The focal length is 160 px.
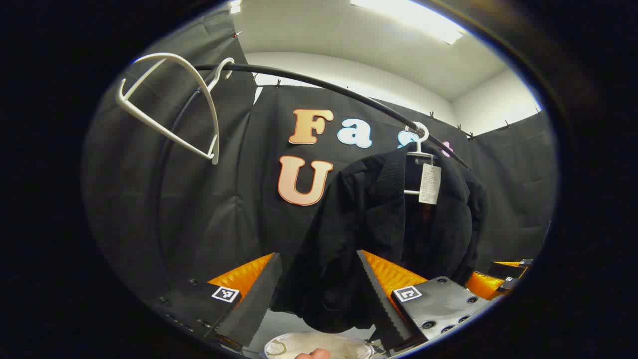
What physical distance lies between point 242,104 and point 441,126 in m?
1.507

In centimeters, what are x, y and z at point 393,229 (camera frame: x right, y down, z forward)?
(14.2, 10.3, 26.8)

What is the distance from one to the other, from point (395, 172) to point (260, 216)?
0.881 metres

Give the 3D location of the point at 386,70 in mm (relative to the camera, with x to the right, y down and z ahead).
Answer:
(813, -1503, 1317)

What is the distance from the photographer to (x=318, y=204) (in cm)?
91.4

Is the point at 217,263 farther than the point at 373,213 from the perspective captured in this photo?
Yes

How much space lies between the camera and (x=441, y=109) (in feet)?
4.302

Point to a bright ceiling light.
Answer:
(408, 17)

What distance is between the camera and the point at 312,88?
0.989 meters

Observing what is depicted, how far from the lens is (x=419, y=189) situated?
28.9cm

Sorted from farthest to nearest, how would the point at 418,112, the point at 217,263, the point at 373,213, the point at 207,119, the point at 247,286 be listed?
the point at 418,112
the point at 217,263
the point at 207,119
the point at 373,213
the point at 247,286

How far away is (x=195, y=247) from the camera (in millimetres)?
600

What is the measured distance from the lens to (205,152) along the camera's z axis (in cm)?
60.8

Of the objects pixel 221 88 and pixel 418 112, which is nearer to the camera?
pixel 221 88

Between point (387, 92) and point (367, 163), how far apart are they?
56.52 inches

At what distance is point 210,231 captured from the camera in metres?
0.714

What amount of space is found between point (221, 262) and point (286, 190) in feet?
2.295

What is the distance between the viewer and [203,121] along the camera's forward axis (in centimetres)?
54.0
